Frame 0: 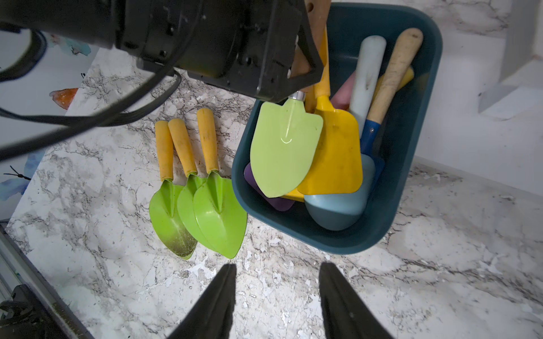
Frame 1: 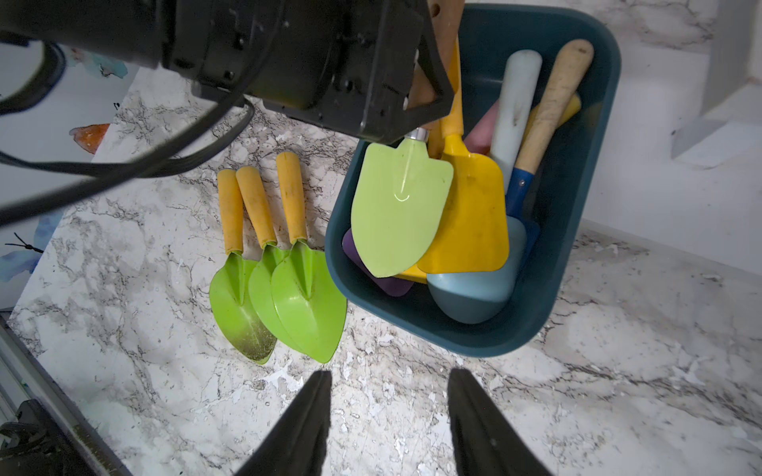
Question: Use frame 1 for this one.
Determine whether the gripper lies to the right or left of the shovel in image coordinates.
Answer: right

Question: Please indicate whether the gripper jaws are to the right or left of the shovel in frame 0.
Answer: right

